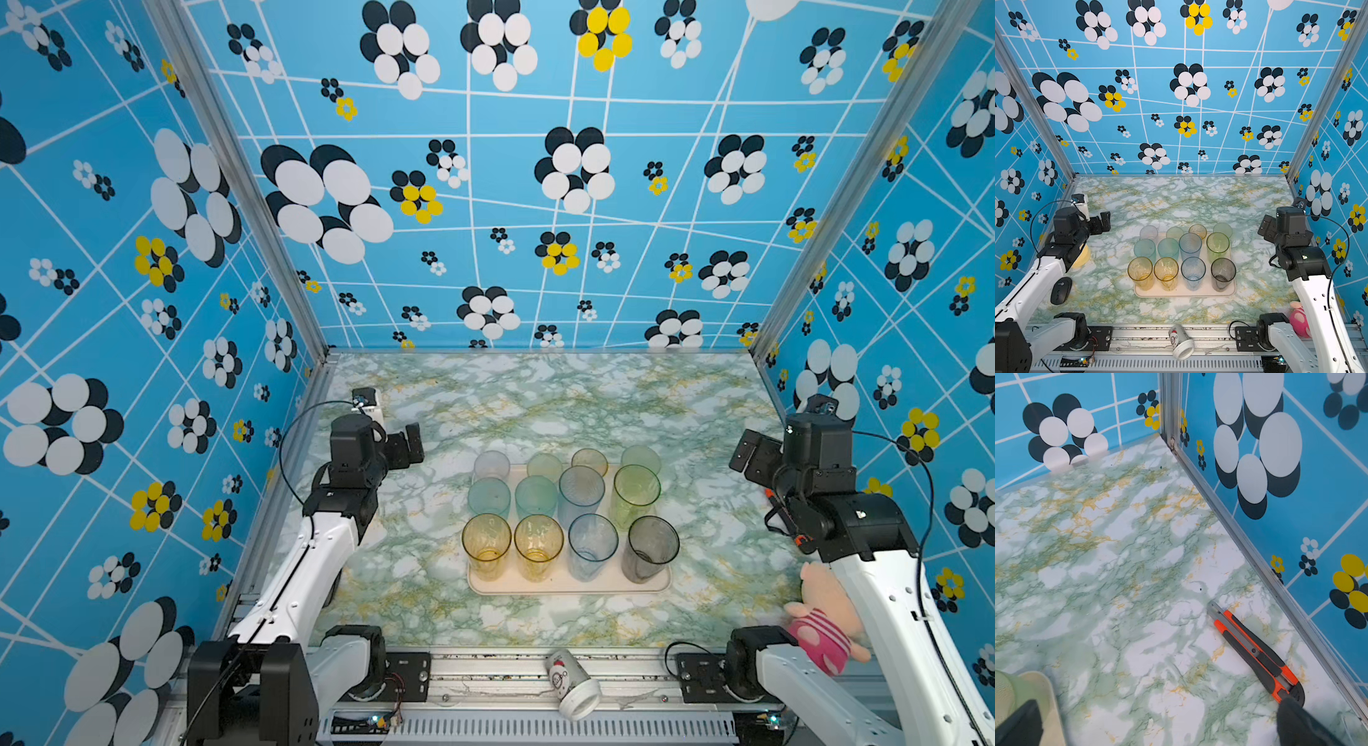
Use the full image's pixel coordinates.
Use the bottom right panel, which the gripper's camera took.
How far away from the viewer does the orange utility knife located at (1257, 652) sit (inches)?
Answer: 13.0in.
Which direction, left or right, aligns the end effector with the orange utility knife located at (1257, 652)?
Answer: Right.
